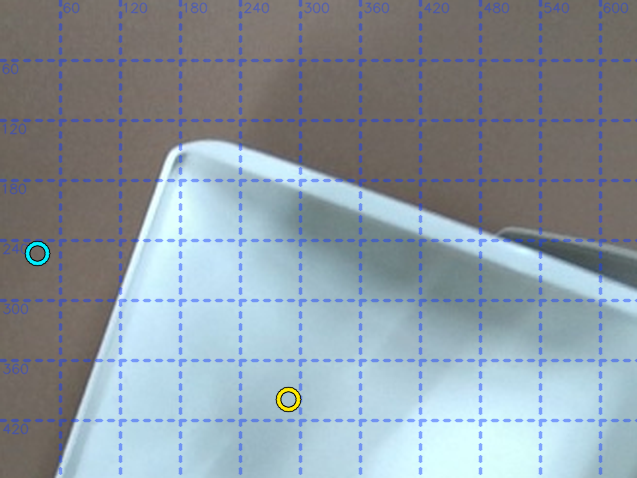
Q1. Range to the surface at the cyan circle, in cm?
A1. 25.3

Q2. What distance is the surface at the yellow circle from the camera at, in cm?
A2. 26.7

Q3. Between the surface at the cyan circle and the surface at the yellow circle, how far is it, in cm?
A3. 10.1

